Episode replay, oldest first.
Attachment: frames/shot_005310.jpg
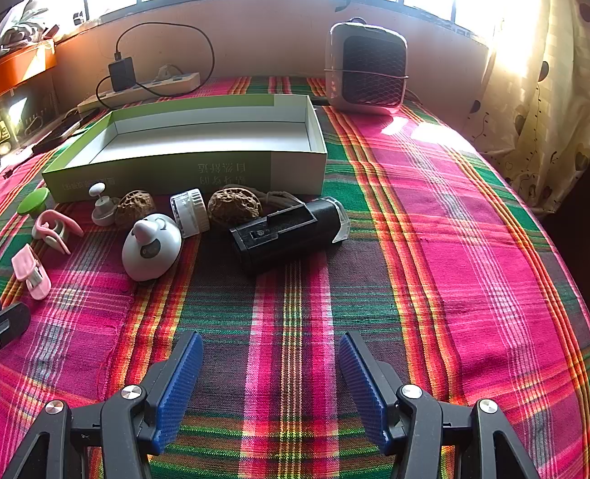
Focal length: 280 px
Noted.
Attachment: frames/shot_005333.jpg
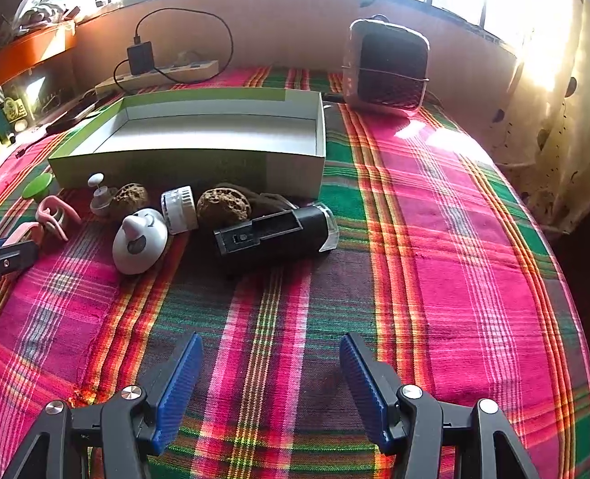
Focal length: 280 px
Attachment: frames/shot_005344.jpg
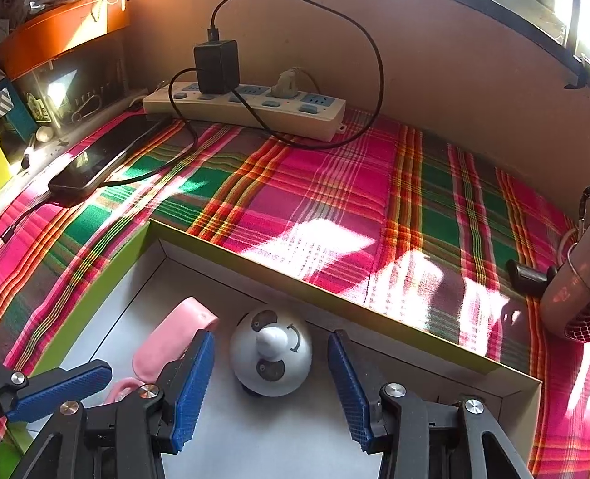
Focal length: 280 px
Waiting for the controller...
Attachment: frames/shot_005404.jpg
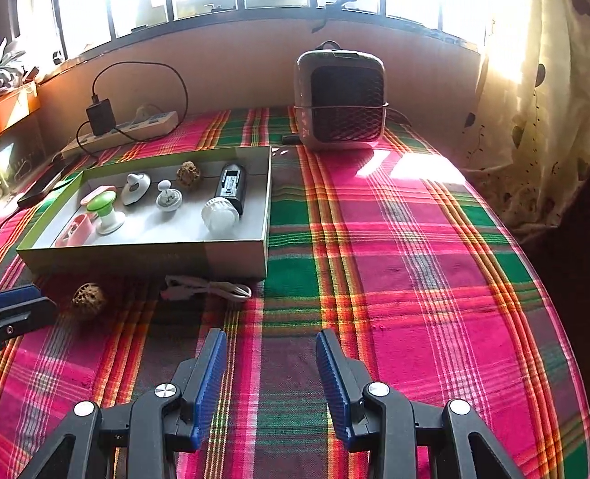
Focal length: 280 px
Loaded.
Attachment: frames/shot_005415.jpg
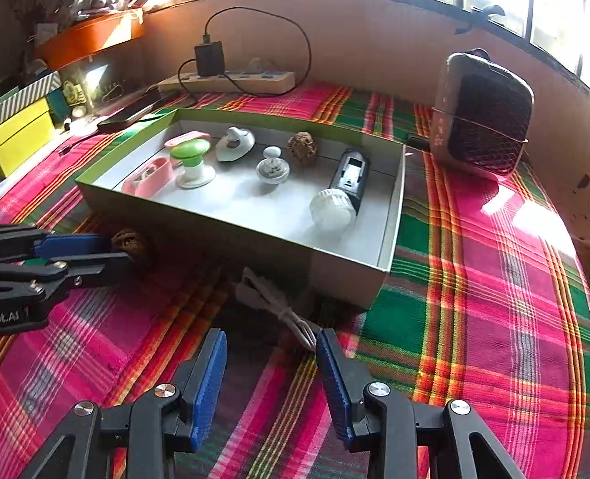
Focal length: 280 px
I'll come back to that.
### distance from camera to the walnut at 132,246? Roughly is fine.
I'd estimate 0.15 m.

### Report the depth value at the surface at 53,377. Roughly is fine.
0.10 m from the camera.

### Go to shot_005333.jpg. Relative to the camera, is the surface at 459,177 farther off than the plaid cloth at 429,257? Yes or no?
Yes.

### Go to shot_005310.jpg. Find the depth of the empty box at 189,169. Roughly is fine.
It's roughly 0.18 m from the lens.

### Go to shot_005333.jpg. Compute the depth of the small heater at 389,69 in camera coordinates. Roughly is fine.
Roughly 0.29 m.

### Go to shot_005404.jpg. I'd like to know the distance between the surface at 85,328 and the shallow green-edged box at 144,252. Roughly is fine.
About 0.07 m, straight-line.

